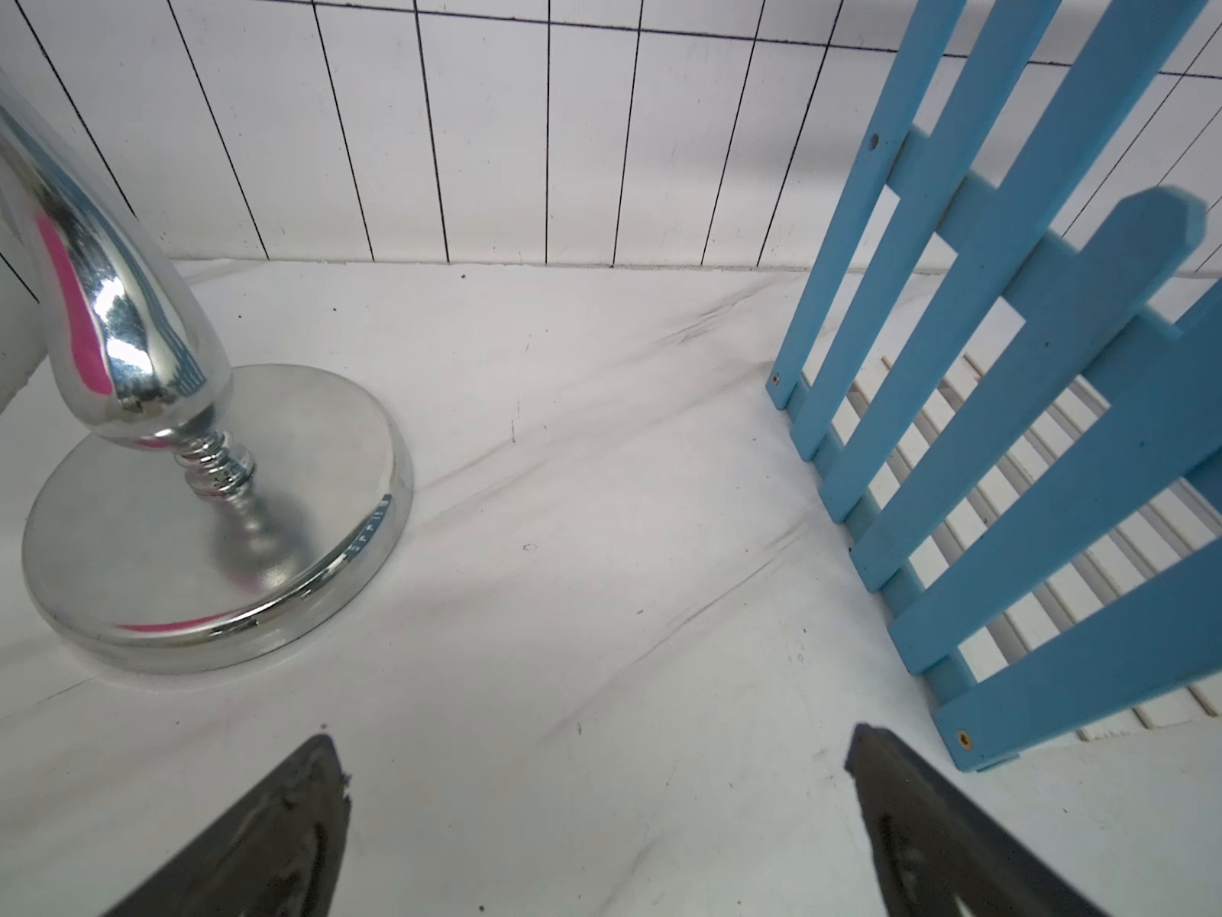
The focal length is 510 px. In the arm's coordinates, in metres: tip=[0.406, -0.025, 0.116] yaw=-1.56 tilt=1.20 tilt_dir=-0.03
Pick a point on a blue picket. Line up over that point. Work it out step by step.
Blue picket: pixel (1175, 406)
Spot straight below the gripper: (553, 839)
Offset right in the image ≈ 0.140 m
Offset up in the image ≈ 0.064 m
Image right, in the arm's axes = (cos(yaw), sin(yaw)) = (cos(-1.56), sin(-1.56)) = (0.011, -1.000)
Image up, in the arm's axes = (-sin(yaw), cos(yaw)) = (1.000, 0.011)
Move = offset right · image right + offset up · image up = 0.140 · (0.011, -1.000) + 0.064 · (1.000, 0.011) = (0.066, -0.139) m
Goal = tip + move = (0.406, -0.025) + (0.066, -0.139) = (0.472, -0.164) m
Distance to move = √(0.066² + (-0.139)²) = 0.154 m
Already lined up (within 0.02 m)? 0.154 ≥ 0.02, so no
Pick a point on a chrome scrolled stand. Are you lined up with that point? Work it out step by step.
Chrome scrolled stand: pixel (188, 571)
Spot straight below the gripper: (553, 839)
Offset right in the image ≈ -0.142 m
Offset up in the image ≈ 0.076 m
Image right, in the arm's axes = (cos(yaw), sin(yaw)) = (cos(-1.56), sin(-1.56)) = (0.011, -1.000)
Image up, in the arm's axes = (-sin(yaw), cos(yaw)) = (1.000, 0.011)
Move = offset right · image right + offset up · image up = -0.142 · (0.011, -1.000) + 0.076 · (1.000, 0.011) = (0.074, 0.143) m
Goal = tip + move = (0.406, -0.025) + (0.074, 0.143) = (0.480, 0.118) m
Distance to move = √(0.074² + 0.143²) = 0.161 m
Lined up (within 0.02 m)? 0.161 ≥ 0.02, so no
